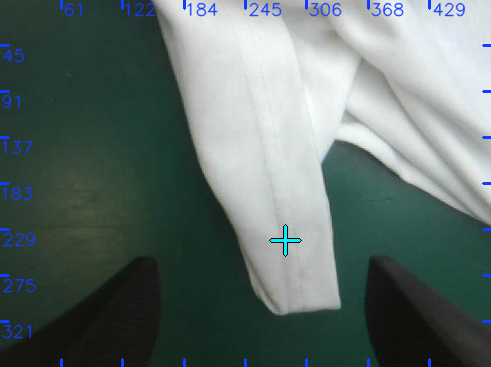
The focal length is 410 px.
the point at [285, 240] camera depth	16.8 cm
